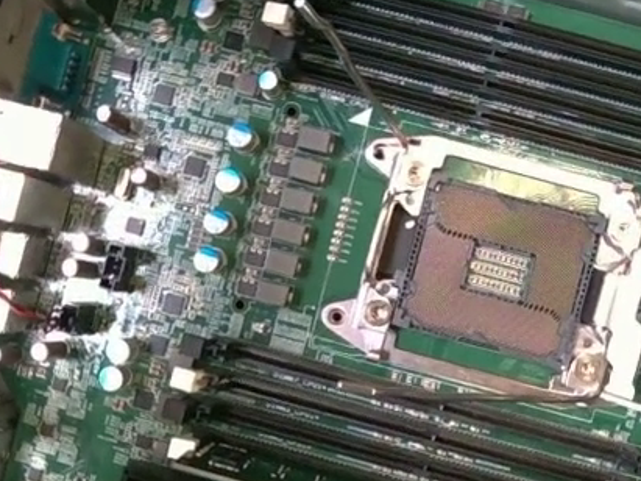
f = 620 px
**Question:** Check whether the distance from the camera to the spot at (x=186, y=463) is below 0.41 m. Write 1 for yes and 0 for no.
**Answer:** 1

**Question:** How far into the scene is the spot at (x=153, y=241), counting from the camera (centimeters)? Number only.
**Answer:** 21.2

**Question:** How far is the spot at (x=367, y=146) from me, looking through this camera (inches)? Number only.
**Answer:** 8.2

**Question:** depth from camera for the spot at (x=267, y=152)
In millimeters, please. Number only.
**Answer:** 211

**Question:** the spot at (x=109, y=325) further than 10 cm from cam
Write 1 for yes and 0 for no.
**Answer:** 1

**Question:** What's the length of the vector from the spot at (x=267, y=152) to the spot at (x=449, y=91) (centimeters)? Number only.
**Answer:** 6.4

